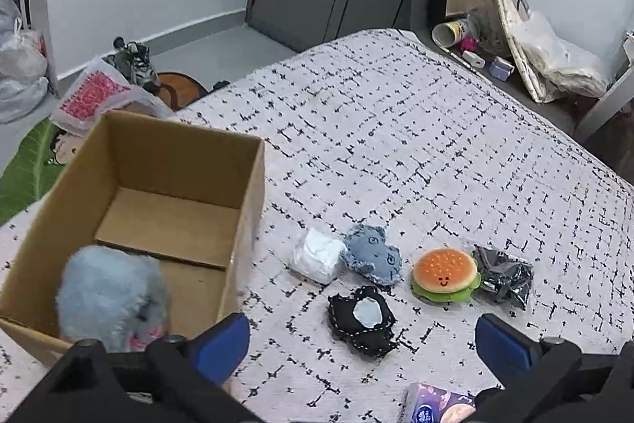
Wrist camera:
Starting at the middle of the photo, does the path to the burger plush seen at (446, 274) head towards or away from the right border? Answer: Towards
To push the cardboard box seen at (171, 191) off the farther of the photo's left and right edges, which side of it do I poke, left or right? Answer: Left
